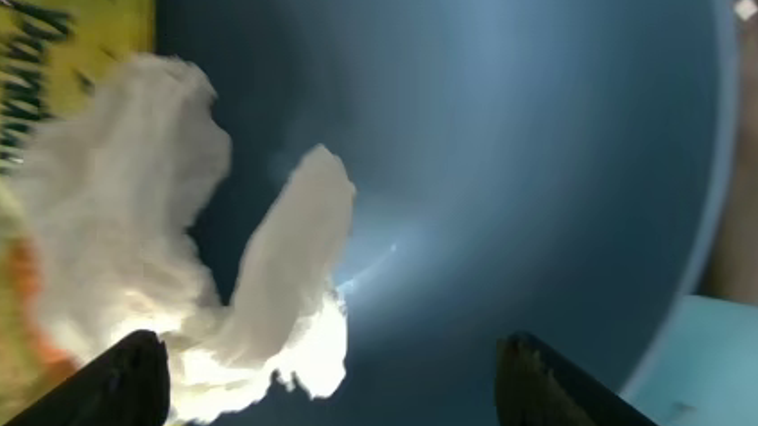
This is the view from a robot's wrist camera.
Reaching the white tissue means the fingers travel four centimetres to the left, two centimetres up and four centimetres forward.
